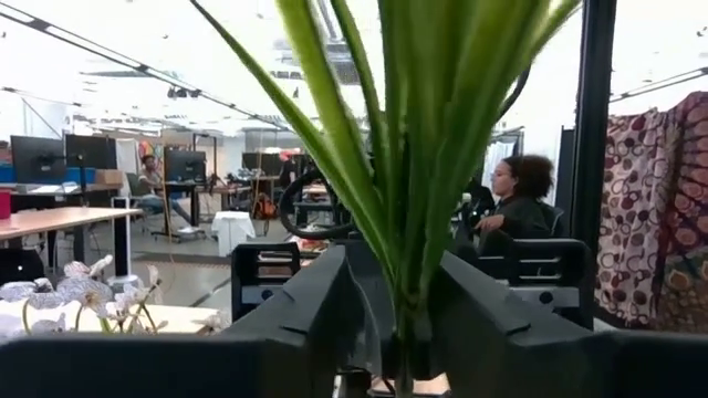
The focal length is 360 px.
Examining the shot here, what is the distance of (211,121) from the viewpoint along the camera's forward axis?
506.4cm

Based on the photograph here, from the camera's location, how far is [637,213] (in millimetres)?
2718

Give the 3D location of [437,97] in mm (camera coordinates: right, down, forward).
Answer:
(17, -22, 77)

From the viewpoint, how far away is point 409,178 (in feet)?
0.283

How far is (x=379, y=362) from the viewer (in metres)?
0.109

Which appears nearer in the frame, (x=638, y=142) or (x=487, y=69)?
(x=487, y=69)

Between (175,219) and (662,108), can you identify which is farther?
(175,219)

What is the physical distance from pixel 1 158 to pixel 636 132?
17.943 ft

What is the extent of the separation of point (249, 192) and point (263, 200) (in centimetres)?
23.9

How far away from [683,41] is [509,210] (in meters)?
2.659

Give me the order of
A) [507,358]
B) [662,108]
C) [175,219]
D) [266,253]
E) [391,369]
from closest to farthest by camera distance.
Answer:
[507,358]
[391,369]
[266,253]
[662,108]
[175,219]

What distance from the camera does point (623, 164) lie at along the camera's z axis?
298.8cm

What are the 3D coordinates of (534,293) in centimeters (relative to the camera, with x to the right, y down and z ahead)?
(8.9, 4.6, 17.8)

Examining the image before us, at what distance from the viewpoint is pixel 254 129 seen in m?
5.225

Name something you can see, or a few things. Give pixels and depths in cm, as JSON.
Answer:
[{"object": "green stem", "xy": [409, 166], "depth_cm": 8.5}]

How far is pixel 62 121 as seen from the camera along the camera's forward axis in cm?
431.7

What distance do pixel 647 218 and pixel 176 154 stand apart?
5369 millimetres

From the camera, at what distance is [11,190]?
3.082 meters
